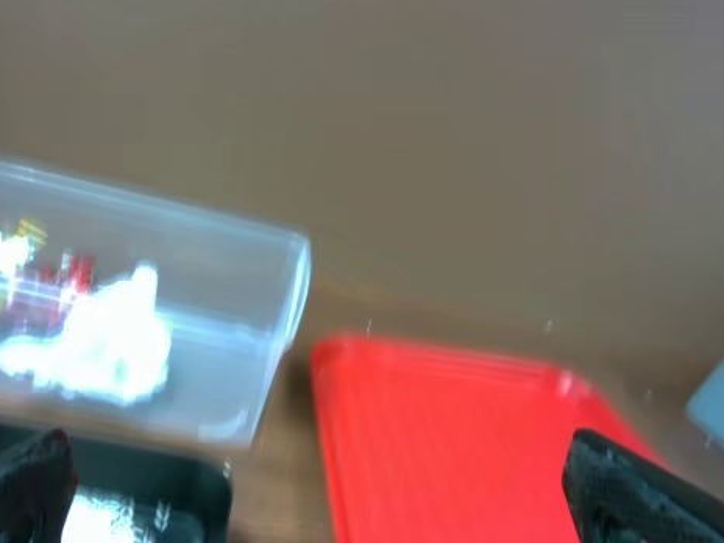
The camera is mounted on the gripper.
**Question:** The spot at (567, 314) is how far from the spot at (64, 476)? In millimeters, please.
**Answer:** 686

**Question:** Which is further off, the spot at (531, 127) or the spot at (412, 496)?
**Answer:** spot at (531, 127)

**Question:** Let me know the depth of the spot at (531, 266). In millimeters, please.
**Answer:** 659

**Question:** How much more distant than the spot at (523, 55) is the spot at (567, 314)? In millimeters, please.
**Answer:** 139

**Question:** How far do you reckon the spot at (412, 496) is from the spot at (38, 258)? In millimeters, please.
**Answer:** 384

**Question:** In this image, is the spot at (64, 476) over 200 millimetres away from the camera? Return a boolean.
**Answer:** false

